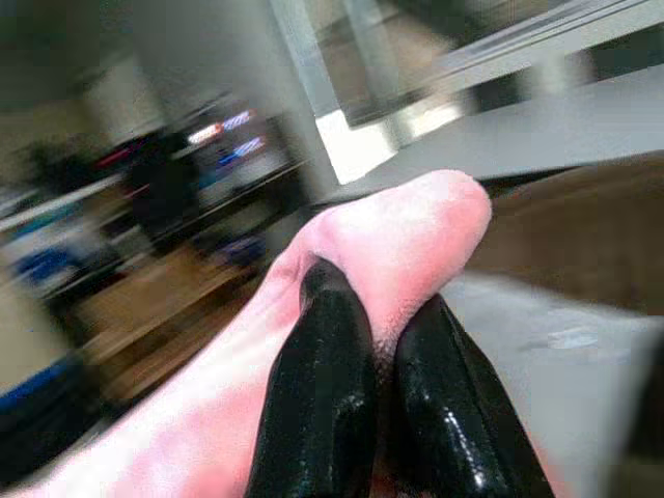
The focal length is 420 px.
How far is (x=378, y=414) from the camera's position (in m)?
0.06

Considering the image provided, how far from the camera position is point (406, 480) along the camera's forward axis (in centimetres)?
6.8

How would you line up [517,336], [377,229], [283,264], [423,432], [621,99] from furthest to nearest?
[621,99], [517,336], [283,264], [377,229], [423,432]

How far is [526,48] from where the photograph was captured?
1.17 metres

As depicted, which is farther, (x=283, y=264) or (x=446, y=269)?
(x=283, y=264)

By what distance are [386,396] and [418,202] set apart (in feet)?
0.12

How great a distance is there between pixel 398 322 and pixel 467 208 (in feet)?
0.09

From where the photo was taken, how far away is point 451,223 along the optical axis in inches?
3.08

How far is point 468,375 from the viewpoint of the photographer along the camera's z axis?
0.06 meters

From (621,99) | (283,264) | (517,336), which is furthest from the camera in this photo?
(621,99)

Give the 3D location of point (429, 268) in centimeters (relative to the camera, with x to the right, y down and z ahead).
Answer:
(1.7, 0.4, 7.4)

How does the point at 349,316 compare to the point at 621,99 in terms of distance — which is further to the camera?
the point at 621,99

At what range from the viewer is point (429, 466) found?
0.197 feet

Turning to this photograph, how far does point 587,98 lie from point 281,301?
103.4cm

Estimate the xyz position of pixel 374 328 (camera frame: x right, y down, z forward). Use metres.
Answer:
(0.007, 0.014, 0.071)

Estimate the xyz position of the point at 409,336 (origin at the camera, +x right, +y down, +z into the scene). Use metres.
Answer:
(0.012, 0.015, 0.069)

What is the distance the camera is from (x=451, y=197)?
0.262ft

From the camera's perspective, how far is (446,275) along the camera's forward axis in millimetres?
76

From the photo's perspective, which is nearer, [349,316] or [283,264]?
[349,316]

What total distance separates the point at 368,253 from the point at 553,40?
131.5cm

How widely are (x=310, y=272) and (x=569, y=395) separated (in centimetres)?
48.3

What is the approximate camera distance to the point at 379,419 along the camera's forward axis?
0.219 feet

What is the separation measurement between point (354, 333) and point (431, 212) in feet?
0.09
